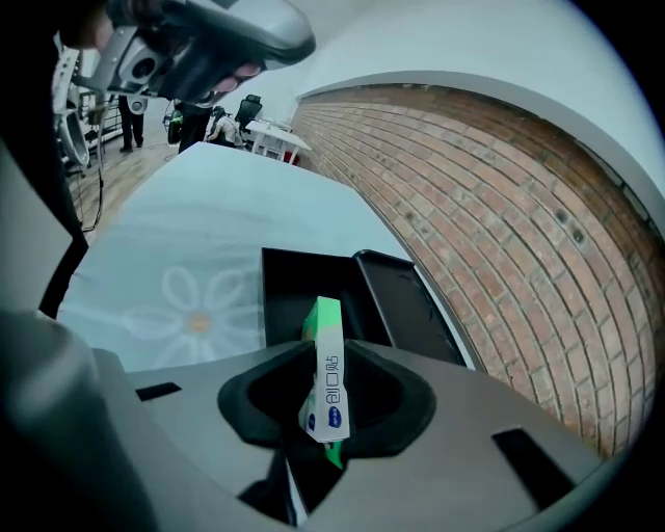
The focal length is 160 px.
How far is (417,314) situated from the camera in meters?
0.191

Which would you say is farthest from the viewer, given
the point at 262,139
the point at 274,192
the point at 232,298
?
the point at 262,139

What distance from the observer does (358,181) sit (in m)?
0.828

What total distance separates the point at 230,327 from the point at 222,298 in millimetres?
36

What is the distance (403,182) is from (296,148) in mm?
1099

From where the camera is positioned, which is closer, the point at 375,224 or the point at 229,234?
the point at 229,234

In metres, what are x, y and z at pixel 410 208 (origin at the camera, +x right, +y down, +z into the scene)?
(0.316, -0.224, 0.569)

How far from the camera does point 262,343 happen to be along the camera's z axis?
0.148 m

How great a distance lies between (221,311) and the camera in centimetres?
14.7

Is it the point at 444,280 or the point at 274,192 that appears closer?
the point at 274,192

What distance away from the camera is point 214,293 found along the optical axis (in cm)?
15.4

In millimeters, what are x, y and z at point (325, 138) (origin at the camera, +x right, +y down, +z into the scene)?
(-55, -1162, 1223)

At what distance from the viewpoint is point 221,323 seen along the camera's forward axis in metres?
0.139

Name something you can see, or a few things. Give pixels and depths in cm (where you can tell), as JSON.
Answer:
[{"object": "flower", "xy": [192, 320], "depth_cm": 12.4}, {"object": "brick wall", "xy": [468, 187], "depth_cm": 38.6}, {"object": "pale tablecloth", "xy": [156, 249]}, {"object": "open box", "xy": [301, 281], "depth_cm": 21.2}]

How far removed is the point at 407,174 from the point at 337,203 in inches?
14.18

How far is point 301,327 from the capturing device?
181 millimetres

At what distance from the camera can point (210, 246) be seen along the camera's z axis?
18.7 centimetres

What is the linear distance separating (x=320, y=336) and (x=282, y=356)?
40mm
